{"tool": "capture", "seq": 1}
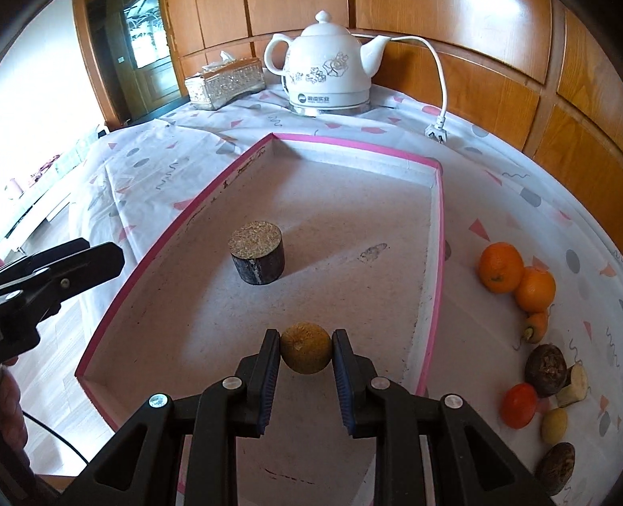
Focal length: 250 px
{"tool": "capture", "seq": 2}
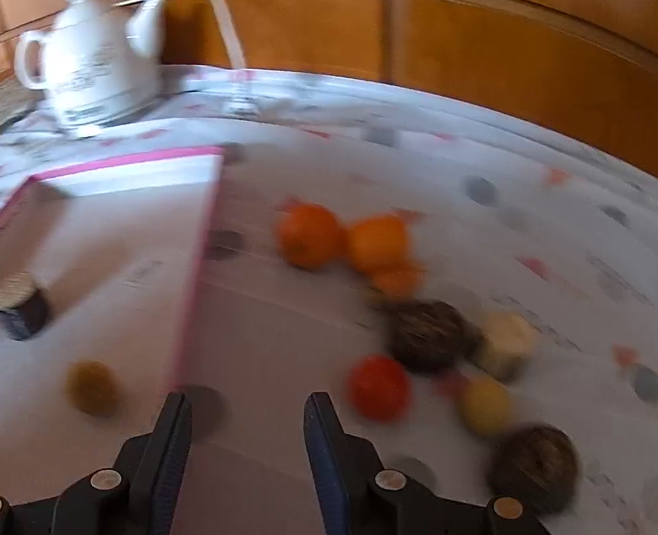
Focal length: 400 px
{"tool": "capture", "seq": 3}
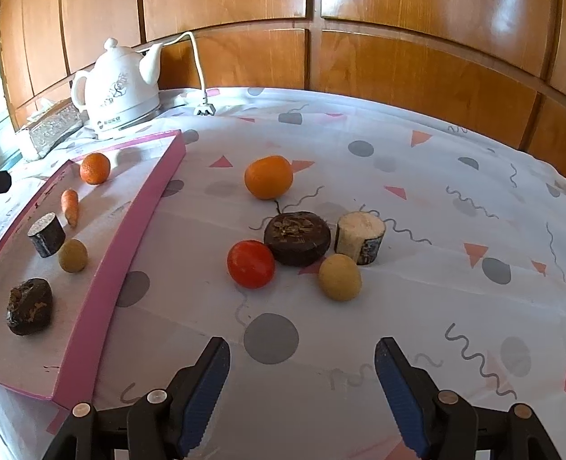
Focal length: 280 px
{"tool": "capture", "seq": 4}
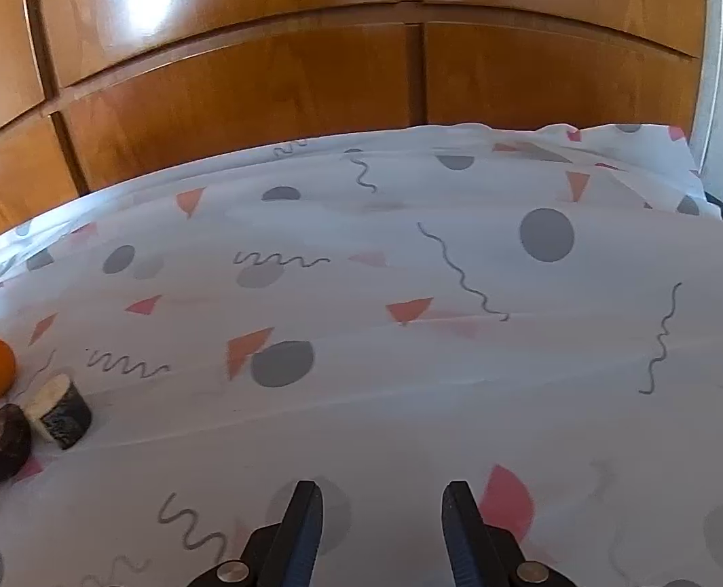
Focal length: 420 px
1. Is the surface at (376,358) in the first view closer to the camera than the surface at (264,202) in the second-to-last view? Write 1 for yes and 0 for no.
1
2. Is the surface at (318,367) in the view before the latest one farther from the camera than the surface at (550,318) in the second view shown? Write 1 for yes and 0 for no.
0
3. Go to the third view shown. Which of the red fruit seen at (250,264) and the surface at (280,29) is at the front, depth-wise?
The red fruit seen at (250,264)
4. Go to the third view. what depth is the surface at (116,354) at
About 130 mm
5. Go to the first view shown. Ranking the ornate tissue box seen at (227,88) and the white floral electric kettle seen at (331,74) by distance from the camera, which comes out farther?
The ornate tissue box
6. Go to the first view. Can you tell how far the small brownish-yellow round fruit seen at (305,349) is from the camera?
About 105 mm
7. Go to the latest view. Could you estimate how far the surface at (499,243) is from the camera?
About 229 mm
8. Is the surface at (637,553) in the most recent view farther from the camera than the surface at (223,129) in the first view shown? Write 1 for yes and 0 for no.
0
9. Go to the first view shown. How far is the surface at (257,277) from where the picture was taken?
About 157 mm
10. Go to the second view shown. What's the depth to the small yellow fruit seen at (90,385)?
About 157 mm
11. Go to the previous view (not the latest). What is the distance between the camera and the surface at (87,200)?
About 256 mm
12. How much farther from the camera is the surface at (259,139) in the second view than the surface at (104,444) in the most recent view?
183 mm
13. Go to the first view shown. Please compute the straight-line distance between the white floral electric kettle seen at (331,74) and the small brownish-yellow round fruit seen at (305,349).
About 381 mm
